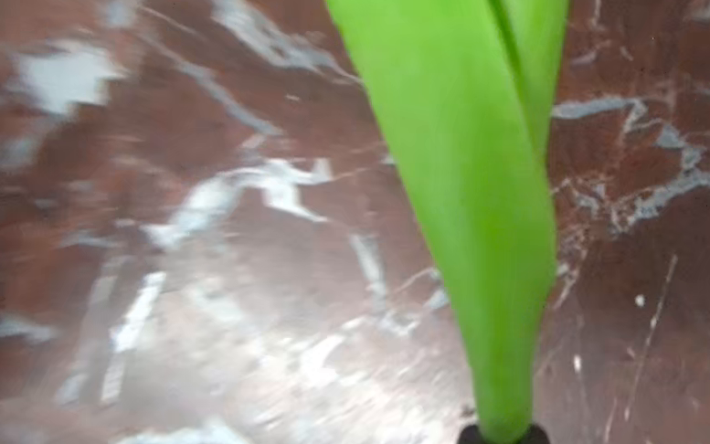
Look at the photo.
For this image, determine the depth of the spot at pixel (705, 52).
0.109 metres
Tell me how far into the scene the spot at pixel (200, 407) sits, measured from the camera.
0.160 metres
Give me the depth of the spot at pixel (597, 412).
0.134 metres
Report the point-to-point distance between the spot at pixel (597, 412) and the spot at pixel (409, 337).
0.043 metres
